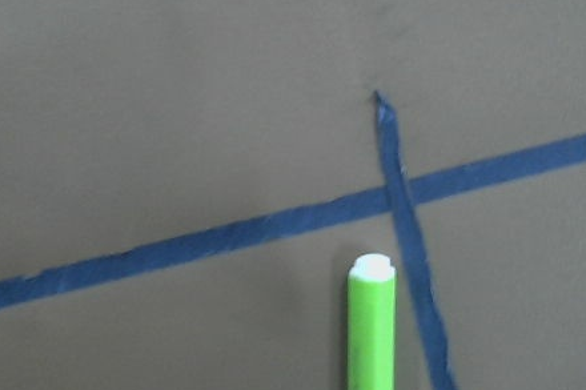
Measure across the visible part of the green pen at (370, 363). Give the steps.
Actual span ~ 1.6 cm
Edge pixels: (348, 363), (393, 363)
Apparent span = 393 - 348 = 45 px
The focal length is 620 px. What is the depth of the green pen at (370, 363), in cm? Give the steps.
Depth = focal length * actual span / apparent span = 620 * 1.6 / 45 = 22.0 cm
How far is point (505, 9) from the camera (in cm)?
22.2
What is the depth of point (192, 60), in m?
0.22
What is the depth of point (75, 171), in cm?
22.3
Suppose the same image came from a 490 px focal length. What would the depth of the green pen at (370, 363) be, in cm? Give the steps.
Depth = focal length * actual span / apparent span = 490 * 1.6 / 45 = 17.4 cm
